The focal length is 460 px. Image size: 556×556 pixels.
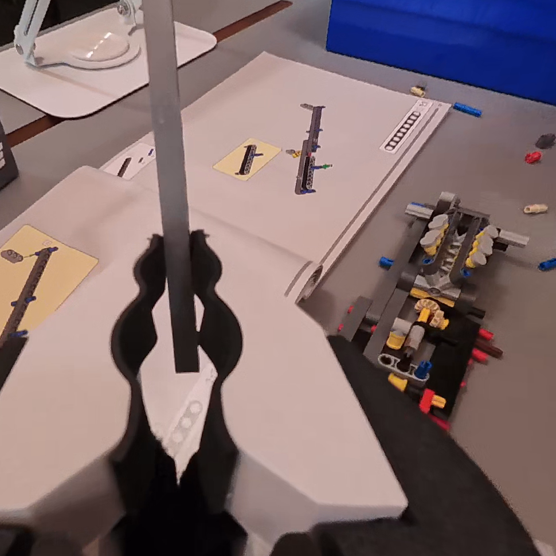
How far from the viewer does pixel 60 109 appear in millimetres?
391

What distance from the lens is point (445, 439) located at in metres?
0.081

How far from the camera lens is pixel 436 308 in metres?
0.285

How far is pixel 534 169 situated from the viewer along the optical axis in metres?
0.413

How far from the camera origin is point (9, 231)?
279 millimetres

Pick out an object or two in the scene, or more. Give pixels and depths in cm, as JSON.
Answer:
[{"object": "open instruction booklet", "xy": [257, 126], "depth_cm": 40.6}, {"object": "long grey beam", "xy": [165, 126], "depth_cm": 12.7}, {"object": "ribbed blue bin", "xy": [513, 7], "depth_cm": 44.4}]

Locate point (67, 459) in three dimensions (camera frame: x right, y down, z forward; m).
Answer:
(-0.033, 0.028, 0.064)

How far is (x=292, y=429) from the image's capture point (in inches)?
3.05

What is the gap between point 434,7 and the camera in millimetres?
463

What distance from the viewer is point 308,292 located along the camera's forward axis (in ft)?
0.944
